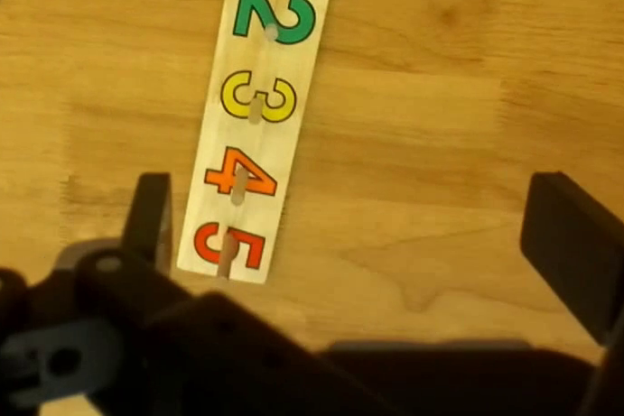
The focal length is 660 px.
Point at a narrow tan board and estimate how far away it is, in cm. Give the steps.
Pixel: (278, 66)
Edge pixels: (209, 79), (307, 97)
Apparent size = sqrt((307 - 209)**2 + (97 - 79)**2) = 100 px
Real size ~ 5.5 cm
Distance = focal length * real size / apparent size = 660 * 5.5 / 100 = 36.3 cm
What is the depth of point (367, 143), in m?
0.377
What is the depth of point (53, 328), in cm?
10.8
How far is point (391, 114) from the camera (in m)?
0.372
